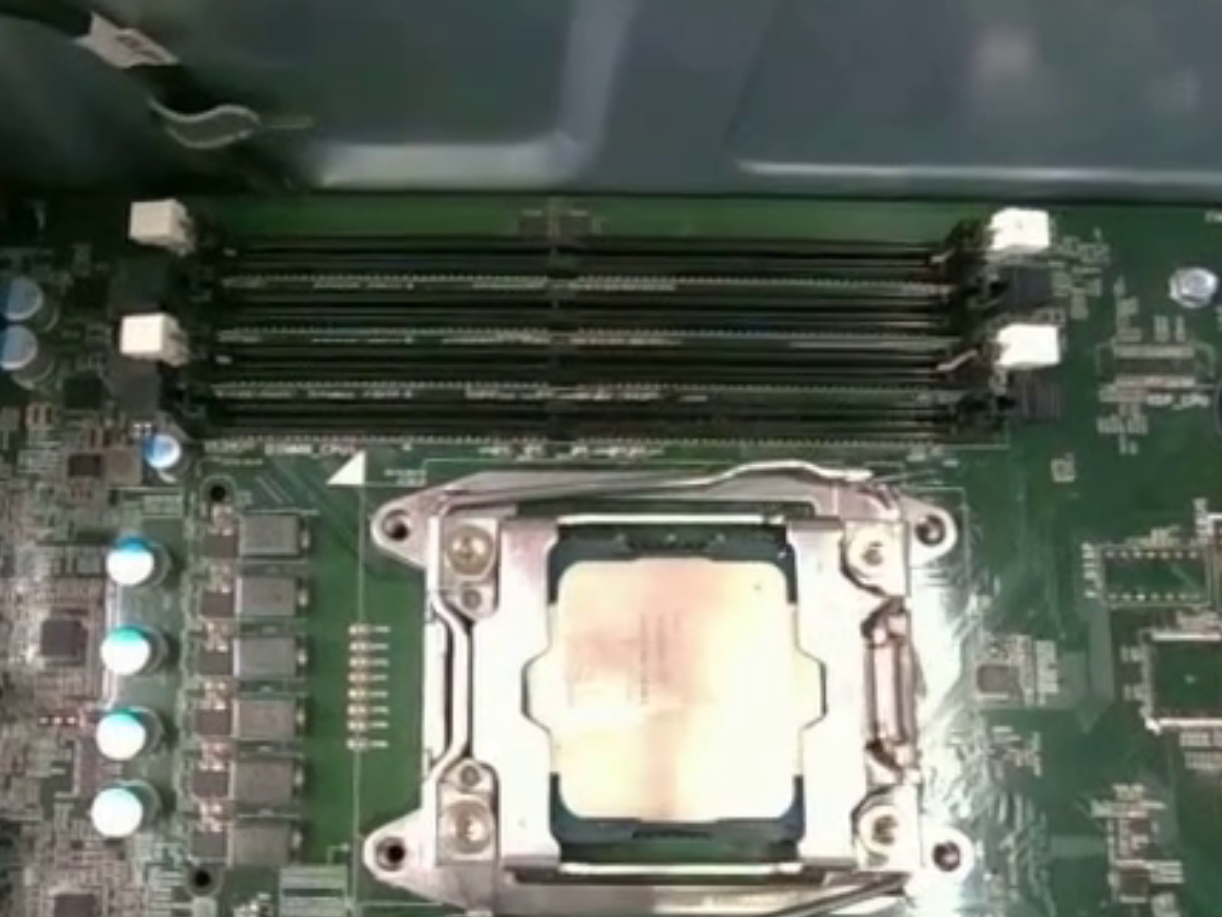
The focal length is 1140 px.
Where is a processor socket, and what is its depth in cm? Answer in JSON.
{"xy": [676, 679], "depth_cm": 18.8}
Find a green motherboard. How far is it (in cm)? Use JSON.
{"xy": [1157, 627], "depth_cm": 19.8}
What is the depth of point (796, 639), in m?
0.190
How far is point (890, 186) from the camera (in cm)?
20.6
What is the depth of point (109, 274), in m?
0.207
